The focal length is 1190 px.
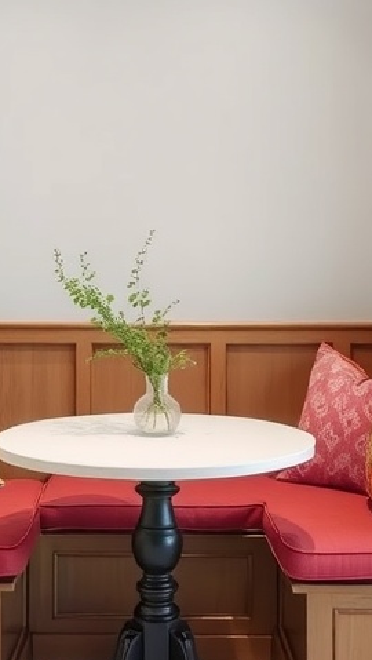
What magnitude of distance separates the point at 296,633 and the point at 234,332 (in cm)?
94

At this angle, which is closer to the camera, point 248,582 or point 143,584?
point 143,584

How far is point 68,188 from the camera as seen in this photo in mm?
3684

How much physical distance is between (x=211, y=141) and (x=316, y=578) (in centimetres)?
141

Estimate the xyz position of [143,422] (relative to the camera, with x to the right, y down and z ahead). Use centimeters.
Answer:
(-10, 23, 297)

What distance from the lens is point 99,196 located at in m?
3.69

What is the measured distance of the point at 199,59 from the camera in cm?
365

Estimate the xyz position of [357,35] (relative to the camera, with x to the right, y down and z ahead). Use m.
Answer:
(0.53, -0.92, 3.67)

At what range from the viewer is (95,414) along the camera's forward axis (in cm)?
369

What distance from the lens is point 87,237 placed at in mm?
3694

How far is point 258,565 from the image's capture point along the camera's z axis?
352 centimetres

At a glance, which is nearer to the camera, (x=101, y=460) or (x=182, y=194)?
(x=101, y=460)

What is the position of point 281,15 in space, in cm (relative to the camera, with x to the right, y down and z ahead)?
(30, -98, 365)

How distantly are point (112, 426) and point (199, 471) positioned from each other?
21.7 inches

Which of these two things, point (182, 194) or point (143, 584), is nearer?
point (143, 584)

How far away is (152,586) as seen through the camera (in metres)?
2.96

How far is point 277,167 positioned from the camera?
3699 millimetres

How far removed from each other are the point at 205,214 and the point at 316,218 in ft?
1.13

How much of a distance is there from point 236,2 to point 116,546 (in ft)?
5.53

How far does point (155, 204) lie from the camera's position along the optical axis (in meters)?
3.70

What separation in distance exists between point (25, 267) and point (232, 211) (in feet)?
2.19
